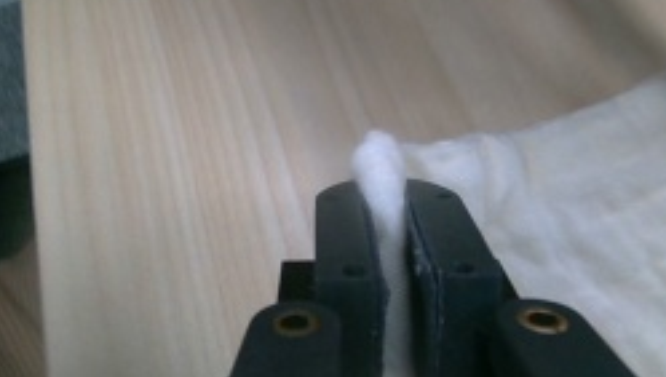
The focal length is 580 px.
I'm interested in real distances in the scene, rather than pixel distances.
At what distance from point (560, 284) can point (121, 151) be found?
0.11 meters

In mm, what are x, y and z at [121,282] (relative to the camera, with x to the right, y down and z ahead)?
(-49, 22, 133)

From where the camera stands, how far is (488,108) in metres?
0.14

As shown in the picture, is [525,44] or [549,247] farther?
[525,44]

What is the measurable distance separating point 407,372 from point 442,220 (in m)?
0.02

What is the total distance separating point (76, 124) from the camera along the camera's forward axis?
0.508 feet

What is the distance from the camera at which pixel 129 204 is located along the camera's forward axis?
0.466 ft

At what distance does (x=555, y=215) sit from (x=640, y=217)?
21 mm

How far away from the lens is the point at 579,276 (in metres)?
0.11

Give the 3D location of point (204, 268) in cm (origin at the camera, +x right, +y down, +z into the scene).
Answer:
(-2.9, 1.8, 13.2)

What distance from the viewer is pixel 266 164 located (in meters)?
0.14

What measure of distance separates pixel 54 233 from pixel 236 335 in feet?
0.18

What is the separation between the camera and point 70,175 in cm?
14.8

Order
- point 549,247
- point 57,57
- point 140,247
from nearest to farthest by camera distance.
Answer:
point 549,247 → point 140,247 → point 57,57

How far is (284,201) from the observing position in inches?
5.44

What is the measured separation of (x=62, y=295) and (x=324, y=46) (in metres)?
0.09

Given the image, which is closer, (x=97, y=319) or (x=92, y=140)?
(x=97, y=319)

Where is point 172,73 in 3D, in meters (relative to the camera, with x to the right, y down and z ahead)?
(-0.044, -0.032, 0.160)

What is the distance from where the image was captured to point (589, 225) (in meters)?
0.11

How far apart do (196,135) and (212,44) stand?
0.03 m

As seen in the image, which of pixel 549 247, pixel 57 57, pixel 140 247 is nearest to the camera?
pixel 549 247

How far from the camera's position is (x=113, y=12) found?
0.17m

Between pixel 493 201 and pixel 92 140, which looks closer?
pixel 493 201
